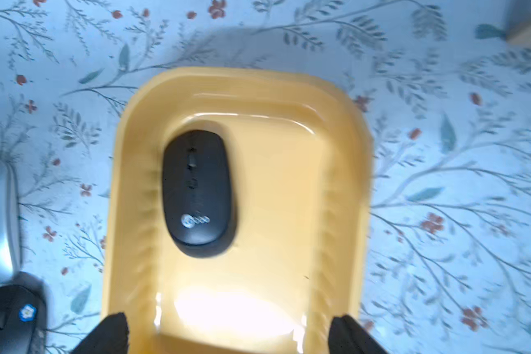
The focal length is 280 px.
<question>In a pixel editor, which arrow, right or left, would you hold to drag a marker placed on the dark mouse at pixel (8, 343) over to the black mouse at pixel (195, 181)?
(A) right
(B) left</question>
<answer>(A) right</answer>
<question>If the black mouse at pixel (195, 181) were pushed sideways until it fit snugly against the dark mouse at pixel (8, 343), which way would it travel in the photo, left or right?
(A) left
(B) right</question>
<answer>(A) left</answer>
